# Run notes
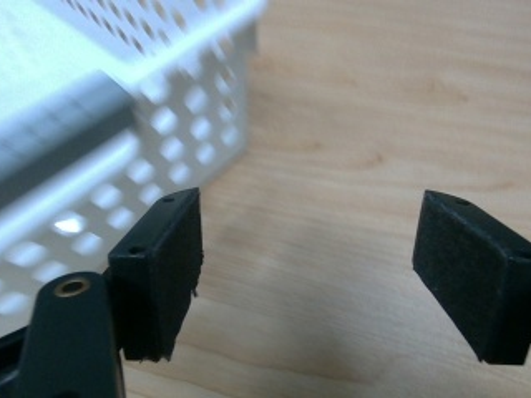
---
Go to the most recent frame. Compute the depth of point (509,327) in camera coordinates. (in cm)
6.9

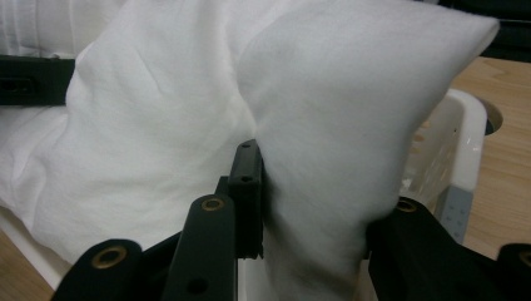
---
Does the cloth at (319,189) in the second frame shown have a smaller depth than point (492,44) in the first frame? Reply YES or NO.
YES

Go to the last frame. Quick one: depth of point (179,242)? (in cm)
5.6

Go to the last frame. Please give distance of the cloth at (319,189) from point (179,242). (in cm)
3.5

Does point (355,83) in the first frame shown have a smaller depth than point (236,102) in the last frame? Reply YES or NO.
NO

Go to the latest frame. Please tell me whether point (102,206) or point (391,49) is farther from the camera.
point (102,206)

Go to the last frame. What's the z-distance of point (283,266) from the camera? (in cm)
8.3

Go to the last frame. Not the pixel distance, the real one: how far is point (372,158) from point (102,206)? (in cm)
11.8

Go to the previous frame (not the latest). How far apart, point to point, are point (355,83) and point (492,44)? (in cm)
10.9

